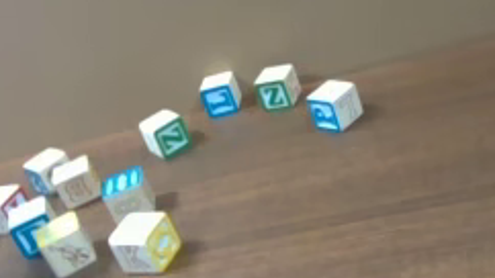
**Question:** Would the white cube at column 64, row 244 make it through a 0.7 inches-wide passage?
**Answer:** No

**Question:** How far away does the blue-marked cube at column 219, row 90 sit from the point where this was shot? A rough figure will do.
**Answer:** I'd estimate 24 inches.

**Question:** What distance separates the blue-marked cube at column 219, row 90 from the white cube at column 64, row 244? A rough figure will do.
**Answer:** Looks like 8 inches.

